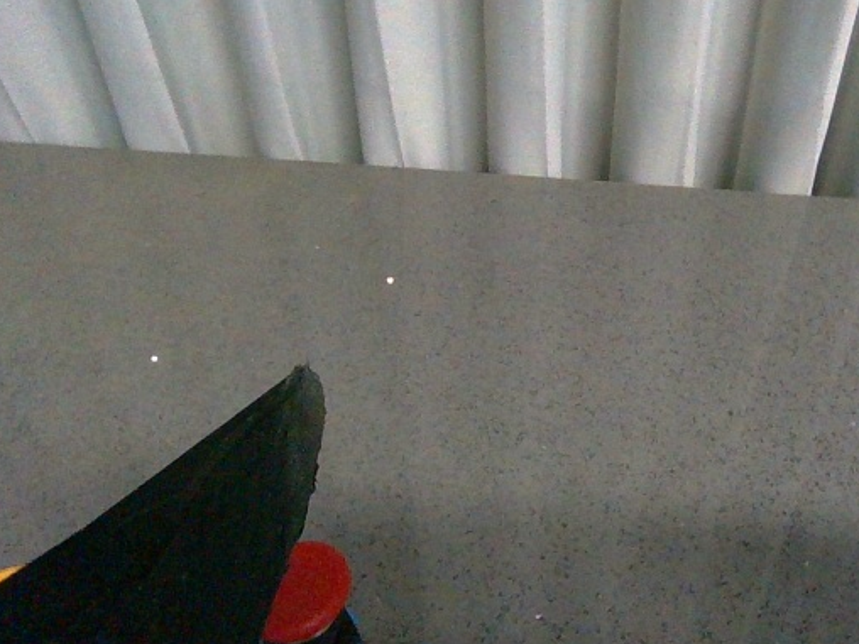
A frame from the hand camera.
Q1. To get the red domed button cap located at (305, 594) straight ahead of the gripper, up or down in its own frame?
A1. down

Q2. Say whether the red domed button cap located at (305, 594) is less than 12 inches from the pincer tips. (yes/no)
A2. yes

